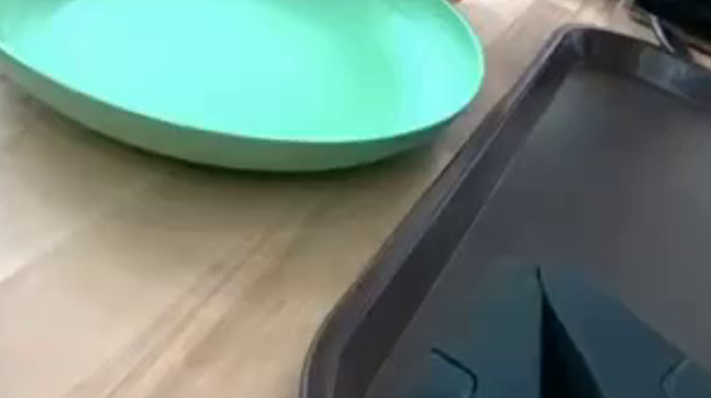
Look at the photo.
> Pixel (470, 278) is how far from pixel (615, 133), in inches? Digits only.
7.8
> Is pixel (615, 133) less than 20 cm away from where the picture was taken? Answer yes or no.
no
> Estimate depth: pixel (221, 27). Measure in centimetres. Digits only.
44.2
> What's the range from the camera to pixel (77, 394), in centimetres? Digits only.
24.5
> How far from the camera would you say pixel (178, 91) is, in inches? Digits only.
14.9
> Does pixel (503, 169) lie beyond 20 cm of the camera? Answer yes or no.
yes
